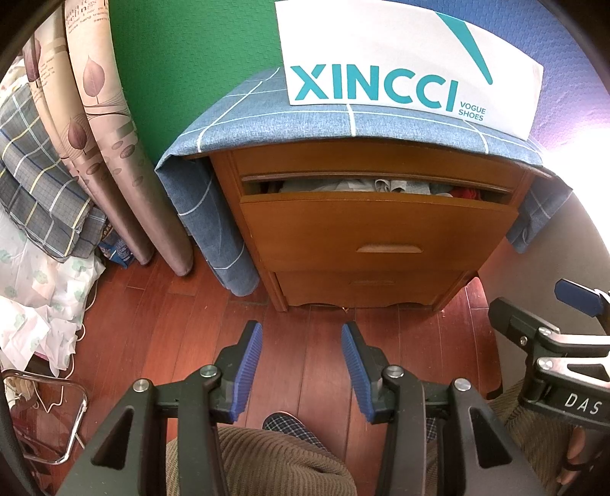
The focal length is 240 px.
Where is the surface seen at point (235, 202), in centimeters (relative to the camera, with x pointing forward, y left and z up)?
(30.0, 9.0, 8.1)

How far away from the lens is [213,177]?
283 mm

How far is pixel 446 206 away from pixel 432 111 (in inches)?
4.53

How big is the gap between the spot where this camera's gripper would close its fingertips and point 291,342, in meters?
0.449

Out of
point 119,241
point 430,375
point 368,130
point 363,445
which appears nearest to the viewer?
point 368,130

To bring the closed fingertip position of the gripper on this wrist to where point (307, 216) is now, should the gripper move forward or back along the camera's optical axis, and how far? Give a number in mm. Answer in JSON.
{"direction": "forward", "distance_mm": 147}

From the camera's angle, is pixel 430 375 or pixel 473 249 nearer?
pixel 473 249

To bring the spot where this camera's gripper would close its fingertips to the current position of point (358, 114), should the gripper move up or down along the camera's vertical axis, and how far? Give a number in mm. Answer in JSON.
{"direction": "up", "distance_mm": 157}

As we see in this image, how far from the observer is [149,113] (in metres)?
0.519

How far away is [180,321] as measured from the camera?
605 mm

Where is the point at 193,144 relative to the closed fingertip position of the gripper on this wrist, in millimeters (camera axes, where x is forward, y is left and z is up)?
(38, 94, 136)

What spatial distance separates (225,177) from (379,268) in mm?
264

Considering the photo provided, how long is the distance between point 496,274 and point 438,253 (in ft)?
0.847

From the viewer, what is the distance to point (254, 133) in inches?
6.45

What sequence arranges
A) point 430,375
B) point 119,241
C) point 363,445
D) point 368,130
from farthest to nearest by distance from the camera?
point 119,241, point 430,375, point 363,445, point 368,130

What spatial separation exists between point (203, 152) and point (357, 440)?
57.5 centimetres

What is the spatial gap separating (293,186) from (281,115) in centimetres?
15.2

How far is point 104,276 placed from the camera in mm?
739

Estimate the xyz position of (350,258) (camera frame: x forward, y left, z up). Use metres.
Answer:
(0.344, -0.072, 0.006)

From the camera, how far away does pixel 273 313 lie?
1.960 ft

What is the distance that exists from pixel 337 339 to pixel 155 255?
27.99 inches

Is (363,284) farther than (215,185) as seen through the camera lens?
Yes

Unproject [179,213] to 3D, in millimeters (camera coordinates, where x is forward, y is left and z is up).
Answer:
(242, 143, 57)

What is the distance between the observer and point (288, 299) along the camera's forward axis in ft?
1.825

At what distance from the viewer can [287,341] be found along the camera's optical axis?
55.1 centimetres

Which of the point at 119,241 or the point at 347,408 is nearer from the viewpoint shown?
the point at 347,408

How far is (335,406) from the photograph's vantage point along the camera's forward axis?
45.0 cm
